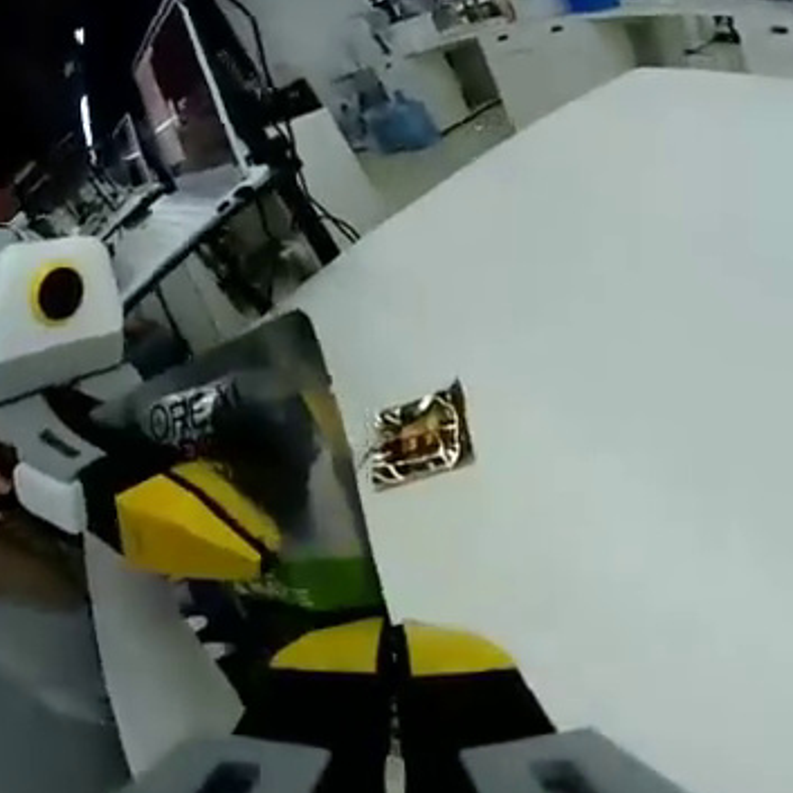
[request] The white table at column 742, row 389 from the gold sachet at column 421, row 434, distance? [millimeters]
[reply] 192
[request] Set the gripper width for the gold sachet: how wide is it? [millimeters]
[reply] 64
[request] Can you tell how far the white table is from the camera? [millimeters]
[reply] 207
